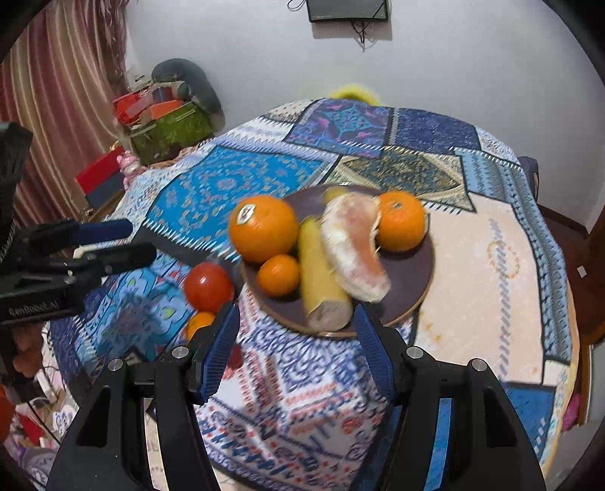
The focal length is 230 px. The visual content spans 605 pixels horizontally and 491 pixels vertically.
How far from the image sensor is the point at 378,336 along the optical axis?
0.292 feet

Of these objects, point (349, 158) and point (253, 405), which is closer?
point (253, 405)

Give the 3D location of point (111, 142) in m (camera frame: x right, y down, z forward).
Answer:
(-1.284, -0.756, 1.123)

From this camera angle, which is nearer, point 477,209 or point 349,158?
point 477,209

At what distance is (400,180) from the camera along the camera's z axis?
327mm

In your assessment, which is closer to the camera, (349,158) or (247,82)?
(349,158)

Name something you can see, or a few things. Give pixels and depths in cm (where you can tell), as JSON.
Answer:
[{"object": "red tomato", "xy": [209, 287], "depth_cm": 19.2}, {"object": "brown plate", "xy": [410, 270], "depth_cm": 20.3}, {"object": "peeled citrus segment", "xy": [354, 246], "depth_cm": 16.6}, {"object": "small tangerine", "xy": [199, 323]}, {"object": "smaller tangerine", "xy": [279, 274], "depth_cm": 18.9}]

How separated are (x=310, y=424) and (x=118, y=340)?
0.212m

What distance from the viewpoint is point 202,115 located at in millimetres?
1336

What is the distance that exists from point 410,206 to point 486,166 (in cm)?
31.5

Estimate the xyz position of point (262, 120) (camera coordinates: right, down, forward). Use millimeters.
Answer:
(-78, -306, 486)

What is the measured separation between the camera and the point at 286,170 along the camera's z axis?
0.383m

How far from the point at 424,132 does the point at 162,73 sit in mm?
1657

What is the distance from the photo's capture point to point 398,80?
88.5 centimetres

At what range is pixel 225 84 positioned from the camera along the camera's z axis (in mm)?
1203

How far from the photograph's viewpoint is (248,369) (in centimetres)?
16.9

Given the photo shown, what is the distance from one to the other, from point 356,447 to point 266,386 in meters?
0.085

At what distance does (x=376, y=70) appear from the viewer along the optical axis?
88.8 centimetres
